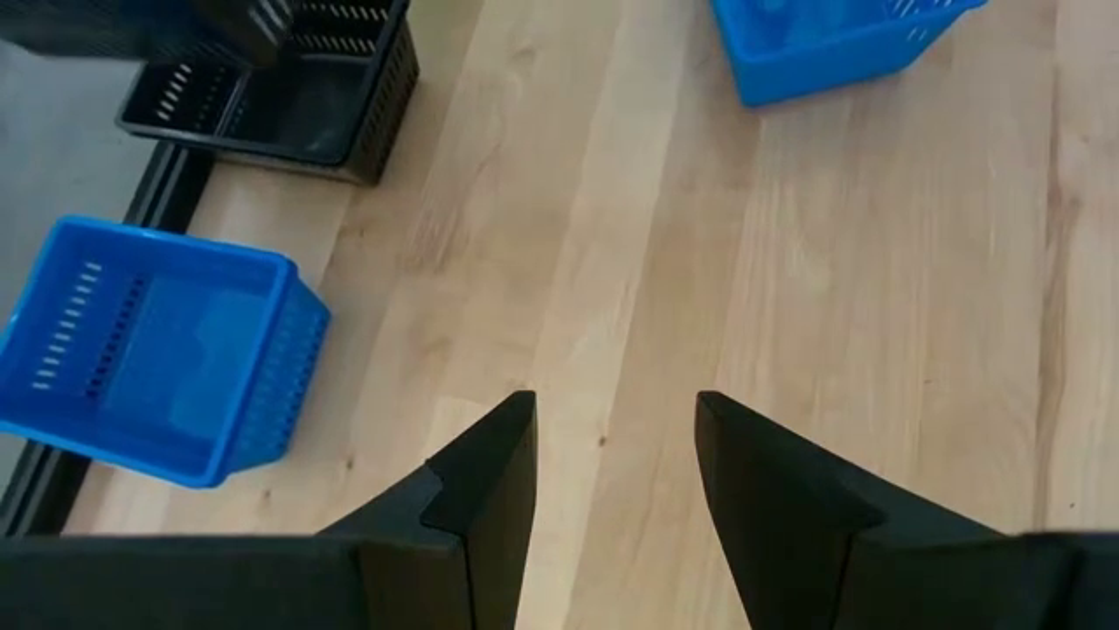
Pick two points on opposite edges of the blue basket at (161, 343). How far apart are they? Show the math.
Real size ~ 15.0 cm
Edge pixels: (18, 306), (304, 391)
Size in pixels = sqrt((304 - 18)**2 + (391 - 306)**2) = 298 px
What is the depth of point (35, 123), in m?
1.503
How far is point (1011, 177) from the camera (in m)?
0.279
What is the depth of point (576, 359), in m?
0.297
